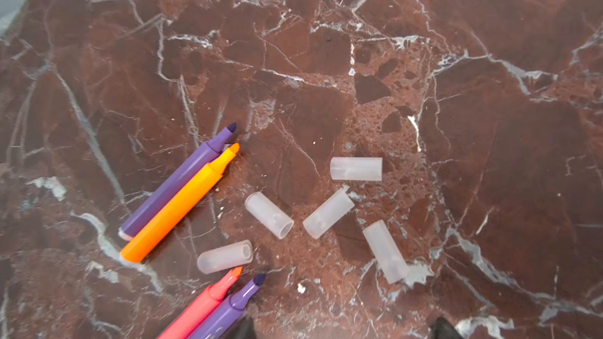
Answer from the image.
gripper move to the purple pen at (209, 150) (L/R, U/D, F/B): left 0.10 m / up 0.01 m / forward 0.14 m
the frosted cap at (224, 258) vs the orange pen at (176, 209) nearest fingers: the frosted cap
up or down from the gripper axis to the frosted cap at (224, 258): down
